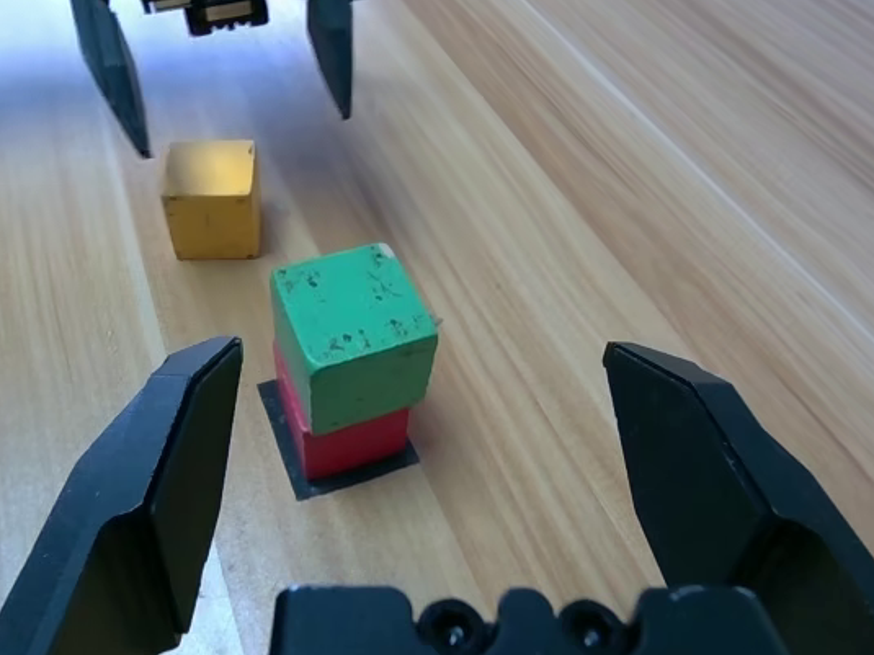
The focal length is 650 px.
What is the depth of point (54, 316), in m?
0.278
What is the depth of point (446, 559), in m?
0.227
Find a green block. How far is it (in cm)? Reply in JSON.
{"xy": [355, 332], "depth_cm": 19.1}
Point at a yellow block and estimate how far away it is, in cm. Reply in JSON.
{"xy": [211, 201], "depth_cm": 27.8}
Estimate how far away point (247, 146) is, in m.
0.295
